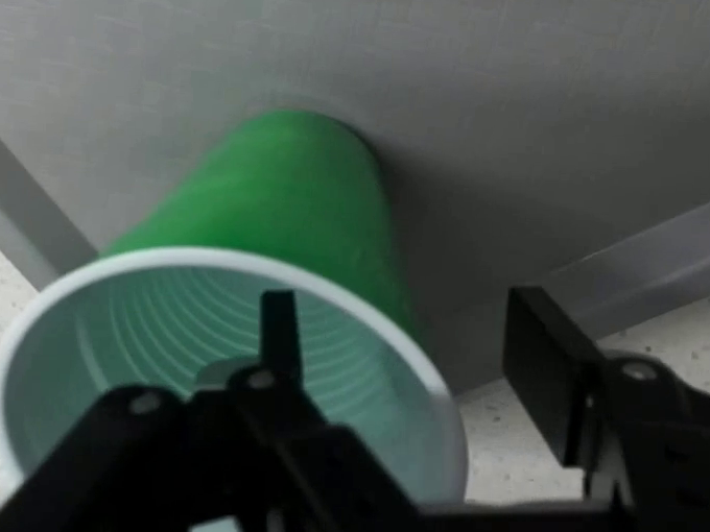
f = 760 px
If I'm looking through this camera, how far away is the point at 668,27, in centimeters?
Depth: 21.7 cm.
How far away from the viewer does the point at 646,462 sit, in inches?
3.8 in from the camera.
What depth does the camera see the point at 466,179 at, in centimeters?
Somewhere near 24.3 cm.
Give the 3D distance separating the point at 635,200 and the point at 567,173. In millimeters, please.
I'd say 23 mm.
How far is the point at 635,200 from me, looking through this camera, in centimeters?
I'd estimate 24.4 cm.
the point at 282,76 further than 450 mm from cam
No.
